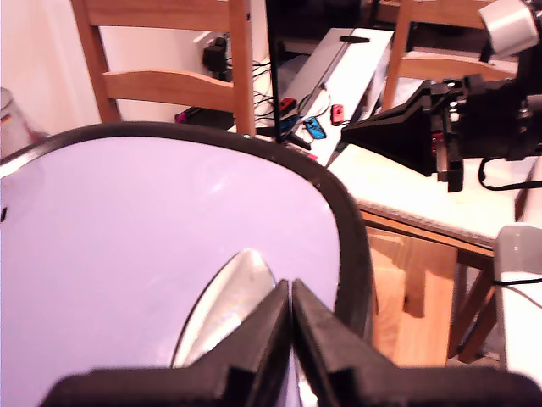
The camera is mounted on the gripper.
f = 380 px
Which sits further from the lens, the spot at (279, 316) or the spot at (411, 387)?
The spot at (279, 316).
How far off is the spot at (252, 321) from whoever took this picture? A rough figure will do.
Around 99mm.
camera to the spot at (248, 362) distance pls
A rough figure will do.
Around 81mm.
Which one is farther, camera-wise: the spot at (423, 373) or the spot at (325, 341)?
The spot at (325, 341).
